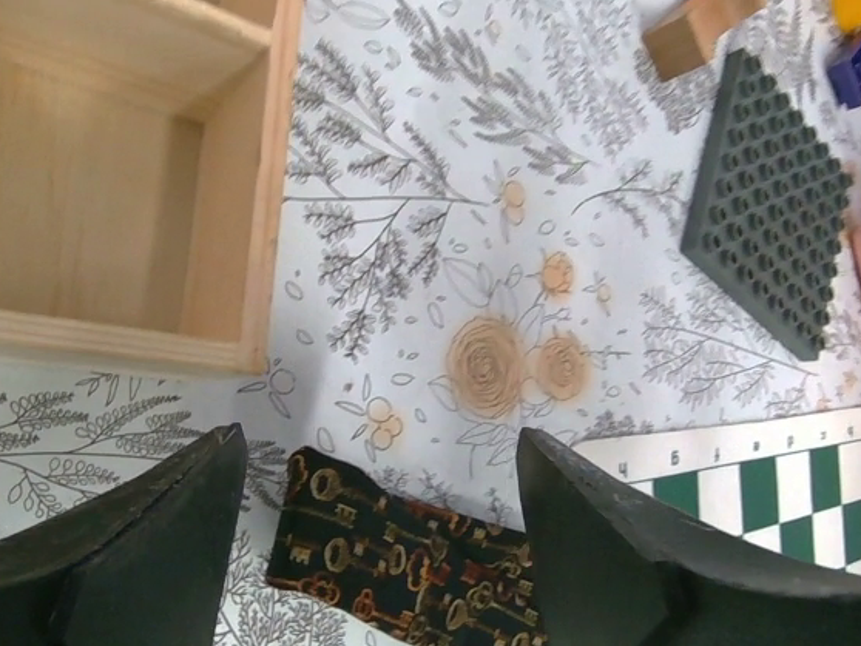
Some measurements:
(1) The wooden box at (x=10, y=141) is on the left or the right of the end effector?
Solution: left
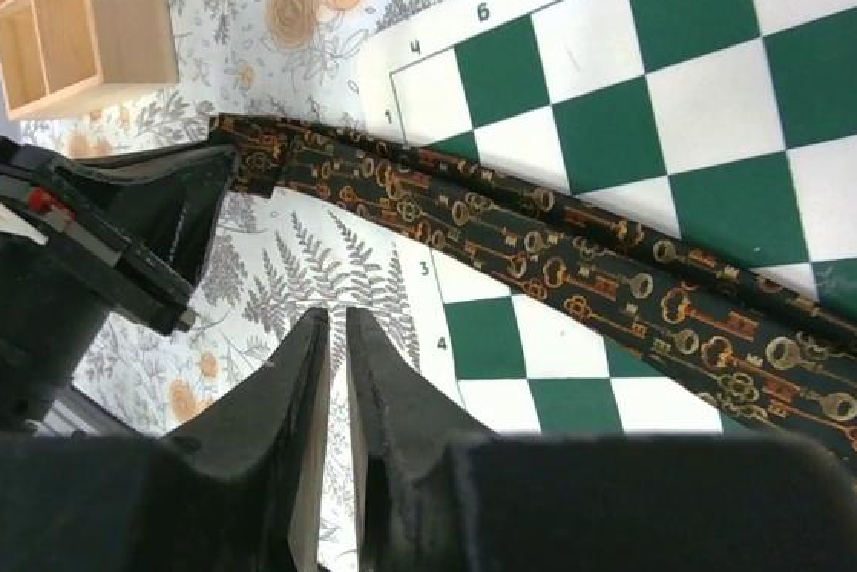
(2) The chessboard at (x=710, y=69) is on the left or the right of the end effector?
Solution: right
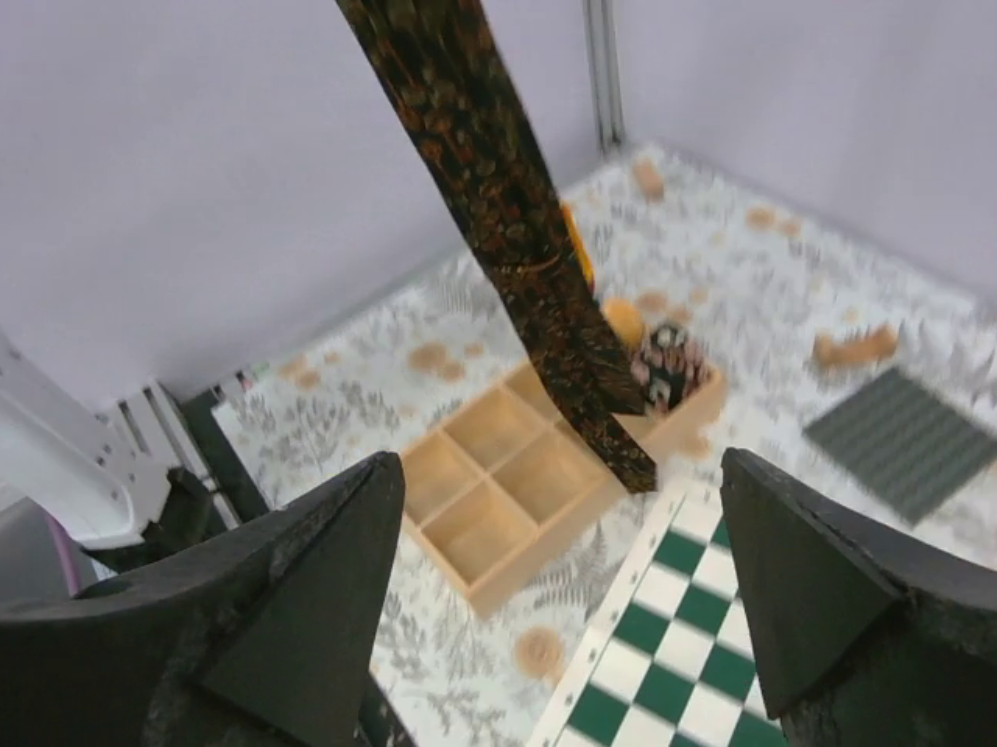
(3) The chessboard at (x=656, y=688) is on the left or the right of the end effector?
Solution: right
